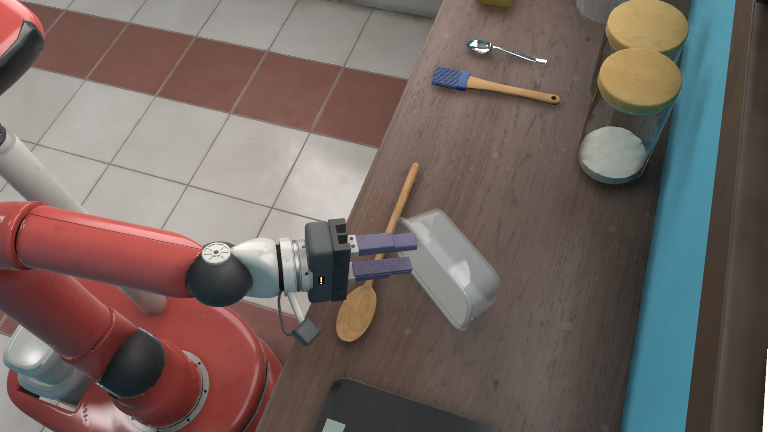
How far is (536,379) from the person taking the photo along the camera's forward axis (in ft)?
2.61

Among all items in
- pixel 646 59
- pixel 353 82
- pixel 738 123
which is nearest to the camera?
pixel 738 123

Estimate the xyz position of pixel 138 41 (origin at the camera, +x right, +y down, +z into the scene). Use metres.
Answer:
(-0.908, -0.646, 2.356)

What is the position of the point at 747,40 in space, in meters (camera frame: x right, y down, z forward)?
(0.284, -0.137, 0.497)

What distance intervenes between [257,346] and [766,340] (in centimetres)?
105.3

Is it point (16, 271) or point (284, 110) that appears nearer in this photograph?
point (16, 271)

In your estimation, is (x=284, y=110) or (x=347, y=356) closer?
(x=347, y=356)

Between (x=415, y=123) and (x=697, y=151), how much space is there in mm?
428

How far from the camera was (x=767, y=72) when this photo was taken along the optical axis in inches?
18.68

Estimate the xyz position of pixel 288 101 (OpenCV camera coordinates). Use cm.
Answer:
(-32.1, -38.5, 213.9)

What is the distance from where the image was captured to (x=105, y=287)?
4.525 feet

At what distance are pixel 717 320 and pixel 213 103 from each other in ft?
6.53

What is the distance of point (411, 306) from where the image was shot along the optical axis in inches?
33.83

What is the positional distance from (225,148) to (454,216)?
130.7cm

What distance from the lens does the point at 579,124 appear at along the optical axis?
0.99 m

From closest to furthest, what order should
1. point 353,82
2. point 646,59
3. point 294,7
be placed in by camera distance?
point 646,59 → point 353,82 → point 294,7

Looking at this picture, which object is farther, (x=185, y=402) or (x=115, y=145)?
(x=115, y=145)

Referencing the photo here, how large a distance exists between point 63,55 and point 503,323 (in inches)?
84.73

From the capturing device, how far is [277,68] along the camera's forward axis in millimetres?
2223

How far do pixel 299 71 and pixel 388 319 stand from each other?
1527 mm

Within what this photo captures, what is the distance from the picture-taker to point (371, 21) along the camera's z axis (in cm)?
230.5

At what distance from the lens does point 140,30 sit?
7.828 ft

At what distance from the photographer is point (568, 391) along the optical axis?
2.571 ft
